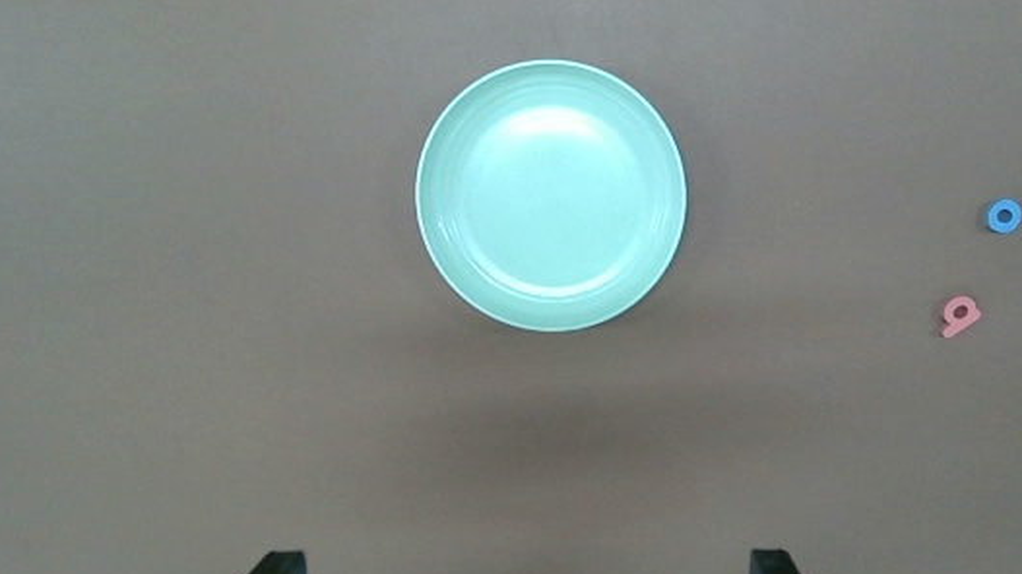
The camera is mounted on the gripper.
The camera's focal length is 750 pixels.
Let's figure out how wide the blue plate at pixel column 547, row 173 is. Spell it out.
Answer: One hundred ninety-six millimetres.
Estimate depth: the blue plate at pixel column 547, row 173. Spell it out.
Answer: Five hundred sixty-two millimetres.
